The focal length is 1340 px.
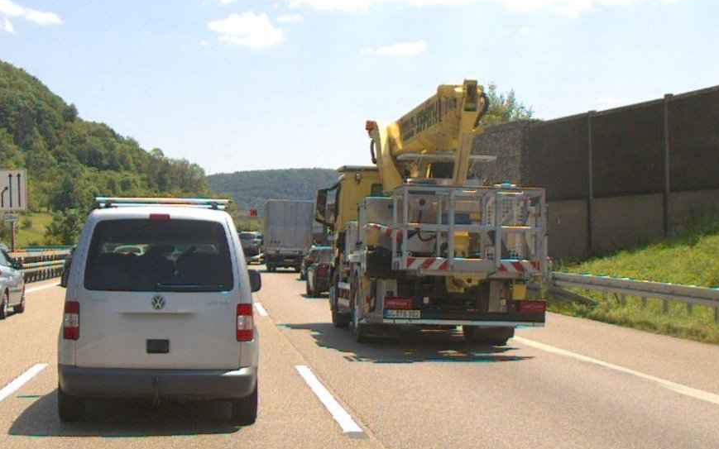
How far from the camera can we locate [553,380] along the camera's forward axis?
15.6 metres

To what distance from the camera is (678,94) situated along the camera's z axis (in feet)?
136

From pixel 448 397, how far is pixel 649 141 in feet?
100

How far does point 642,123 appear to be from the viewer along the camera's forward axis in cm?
4350

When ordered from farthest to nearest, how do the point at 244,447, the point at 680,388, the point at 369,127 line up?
the point at 369,127 → the point at 680,388 → the point at 244,447

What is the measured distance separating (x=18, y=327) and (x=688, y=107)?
23803mm

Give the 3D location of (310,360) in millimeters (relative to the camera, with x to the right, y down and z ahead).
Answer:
(-657, 1734, 17915)

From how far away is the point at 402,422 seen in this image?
11.7 metres

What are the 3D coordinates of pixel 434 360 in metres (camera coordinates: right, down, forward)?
(1.00, 1.75, 18.12)

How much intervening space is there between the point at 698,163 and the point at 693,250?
544cm

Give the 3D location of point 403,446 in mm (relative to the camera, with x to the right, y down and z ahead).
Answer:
(333, 1628, 10378)

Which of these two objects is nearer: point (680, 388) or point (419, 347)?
point (680, 388)

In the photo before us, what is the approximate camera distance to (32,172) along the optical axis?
171 ft

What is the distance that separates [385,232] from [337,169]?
6872mm

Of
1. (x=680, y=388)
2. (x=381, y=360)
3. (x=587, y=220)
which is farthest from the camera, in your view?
(x=587, y=220)

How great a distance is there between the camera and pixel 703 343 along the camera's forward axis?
22.3m

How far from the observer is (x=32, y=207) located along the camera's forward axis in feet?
171

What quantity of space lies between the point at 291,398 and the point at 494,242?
670 centimetres

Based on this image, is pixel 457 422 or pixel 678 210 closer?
pixel 457 422

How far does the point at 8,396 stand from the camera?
13.1 metres

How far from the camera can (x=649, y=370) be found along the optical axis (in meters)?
17.3

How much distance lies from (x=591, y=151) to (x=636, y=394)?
33064mm

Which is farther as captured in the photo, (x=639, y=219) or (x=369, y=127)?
(x=639, y=219)
